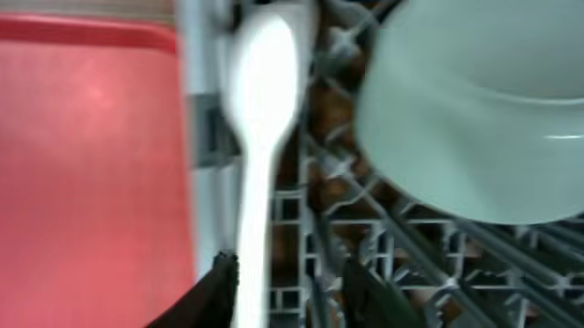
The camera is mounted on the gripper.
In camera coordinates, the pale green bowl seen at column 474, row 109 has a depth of 11.3 cm.
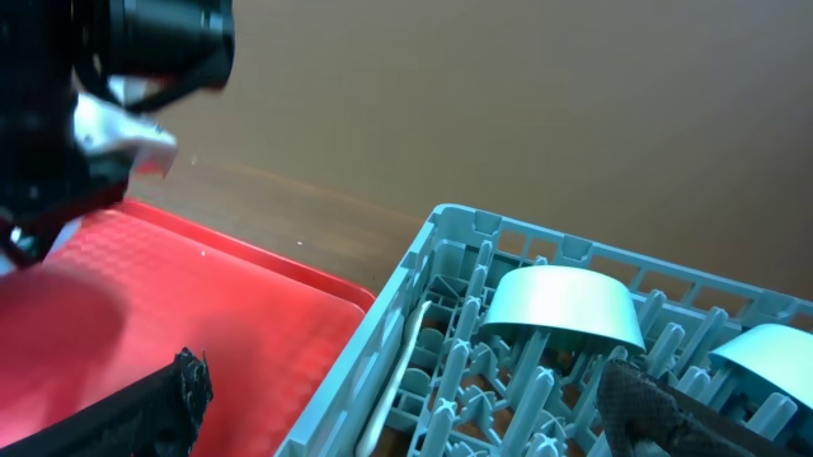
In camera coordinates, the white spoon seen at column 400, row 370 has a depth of 29.6 cm.
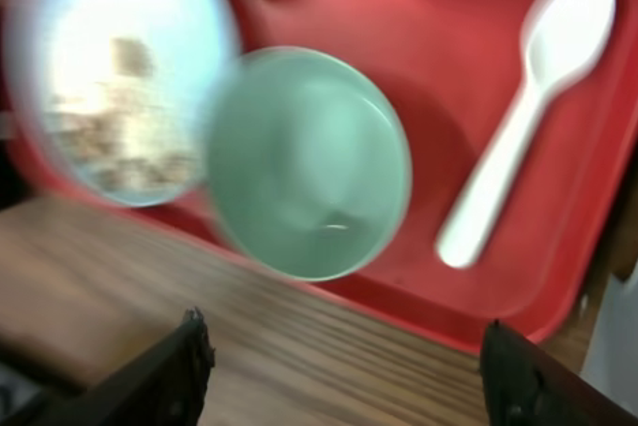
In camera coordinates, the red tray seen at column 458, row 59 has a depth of 23.3 cm.
